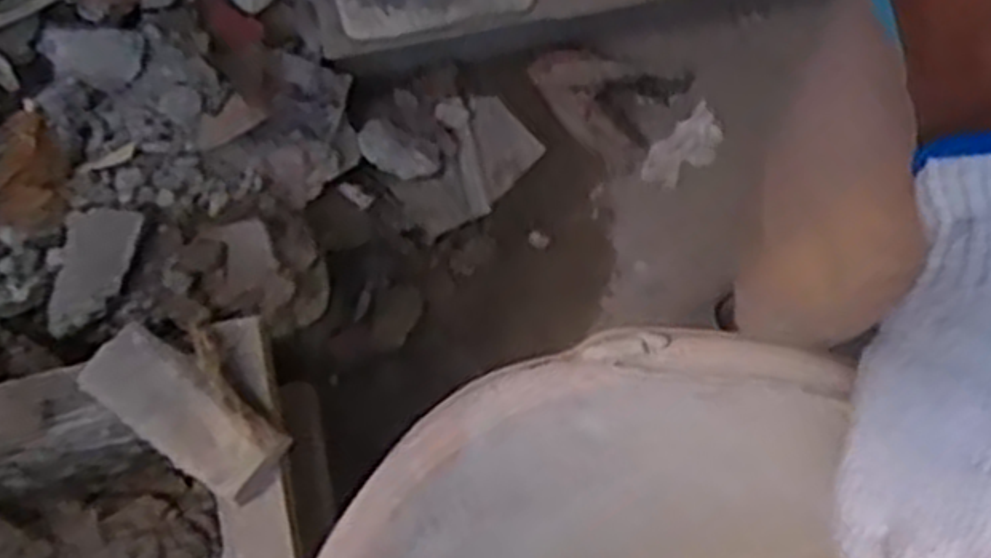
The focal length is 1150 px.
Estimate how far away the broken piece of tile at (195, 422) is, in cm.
79.3
